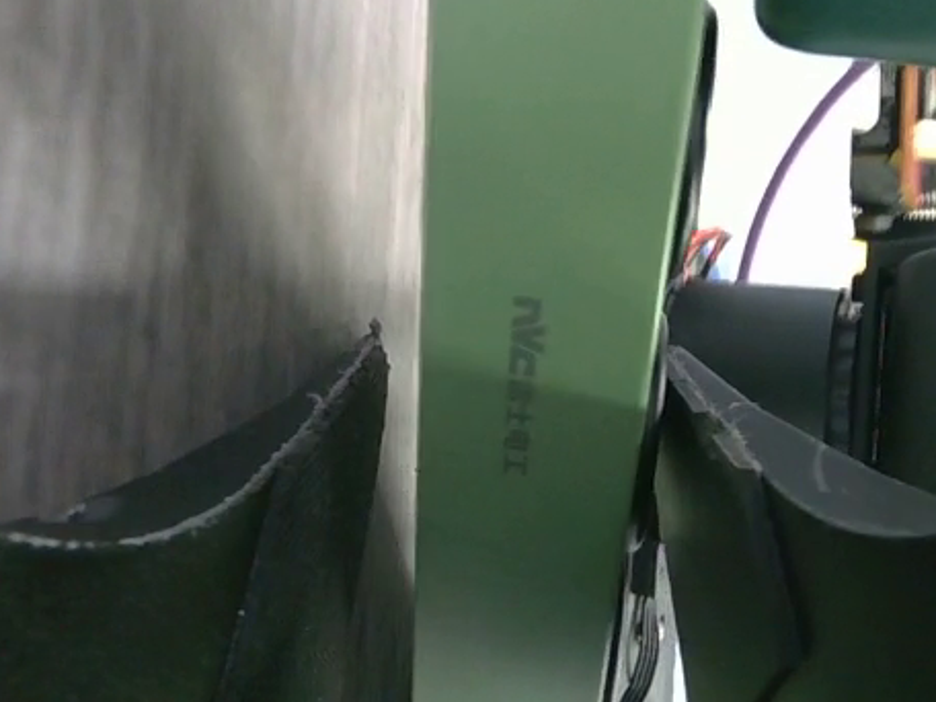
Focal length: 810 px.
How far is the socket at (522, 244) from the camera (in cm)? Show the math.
Physical size ≈ 2.7 cm
Edge pixels: (425, 241), (669, 249)
Apparent size = √((669 - 425)² + (249 - 241)²) = 244 px
Depth = focal length × physical size / apparent size = 810 × 2.7 / 244 = 9.0 cm
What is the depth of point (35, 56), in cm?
9.5
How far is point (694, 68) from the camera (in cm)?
8.1
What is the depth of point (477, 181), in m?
0.086
